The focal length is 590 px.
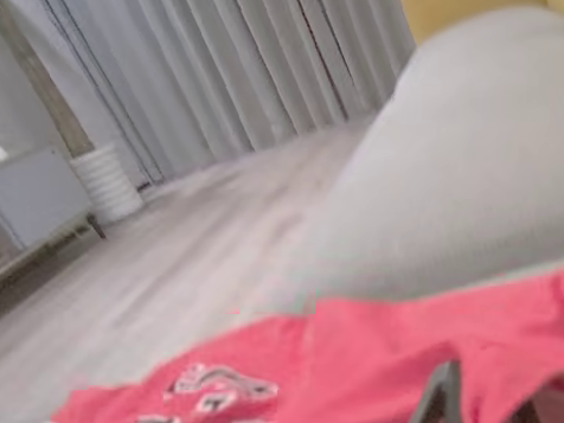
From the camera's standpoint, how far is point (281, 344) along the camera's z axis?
1.210 feet

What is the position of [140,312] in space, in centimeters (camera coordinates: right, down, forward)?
(-41.6, 31.2, 195.2)

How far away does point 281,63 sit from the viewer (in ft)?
12.31

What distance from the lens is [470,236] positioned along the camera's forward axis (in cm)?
56.3

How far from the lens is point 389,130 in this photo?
1.05m

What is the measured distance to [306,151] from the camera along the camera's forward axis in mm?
3292

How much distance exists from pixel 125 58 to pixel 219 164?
75.1 centimetres

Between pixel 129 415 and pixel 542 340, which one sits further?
pixel 129 415

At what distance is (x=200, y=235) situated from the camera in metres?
2.53

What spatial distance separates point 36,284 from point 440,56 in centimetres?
201.8

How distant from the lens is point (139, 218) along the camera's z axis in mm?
3369

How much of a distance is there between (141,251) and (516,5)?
1.86 m

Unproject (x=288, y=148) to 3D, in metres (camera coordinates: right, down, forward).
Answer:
(0.052, -0.344, 3.558)

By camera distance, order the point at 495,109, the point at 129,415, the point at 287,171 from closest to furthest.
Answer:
the point at 129,415 → the point at 495,109 → the point at 287,171

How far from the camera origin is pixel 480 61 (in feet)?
4.39

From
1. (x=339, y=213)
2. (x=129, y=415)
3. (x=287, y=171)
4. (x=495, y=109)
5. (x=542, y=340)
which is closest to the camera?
(x=542, y=340)

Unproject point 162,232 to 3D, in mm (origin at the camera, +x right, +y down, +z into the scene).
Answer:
(-491, 107, 2834)

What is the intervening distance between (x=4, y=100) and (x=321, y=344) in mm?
3499

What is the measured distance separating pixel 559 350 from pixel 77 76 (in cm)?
404.1

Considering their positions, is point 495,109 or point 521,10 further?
point 521,10

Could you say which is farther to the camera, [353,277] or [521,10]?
[521,10]

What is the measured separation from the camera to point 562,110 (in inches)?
28.30

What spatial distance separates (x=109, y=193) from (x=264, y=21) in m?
1.27
